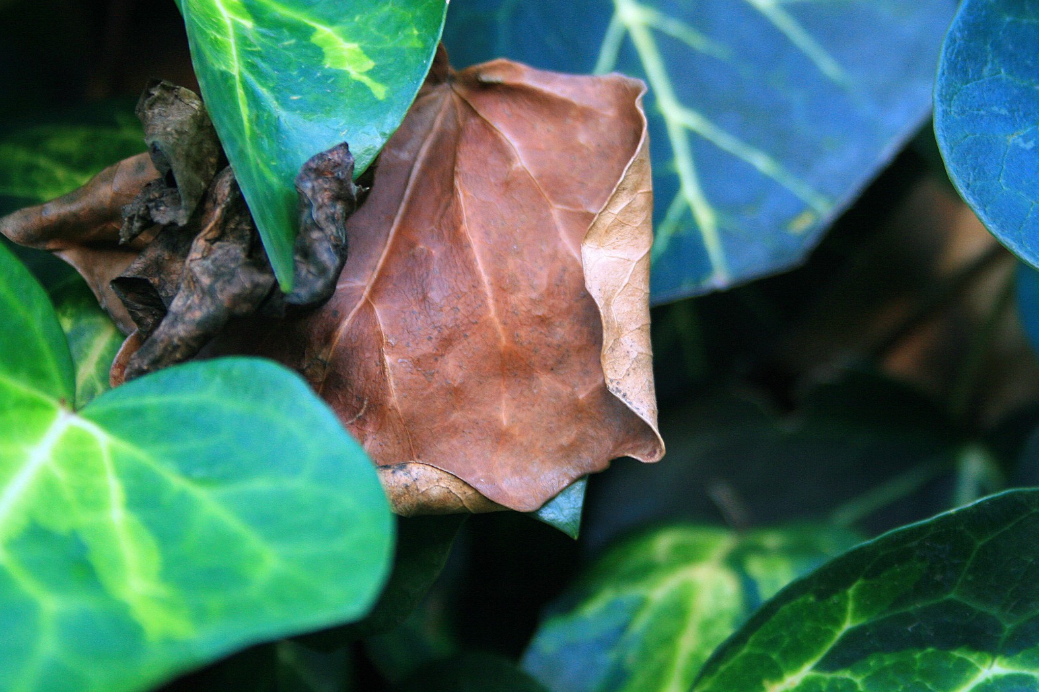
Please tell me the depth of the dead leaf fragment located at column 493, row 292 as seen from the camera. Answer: Approx. 0.17 meters.
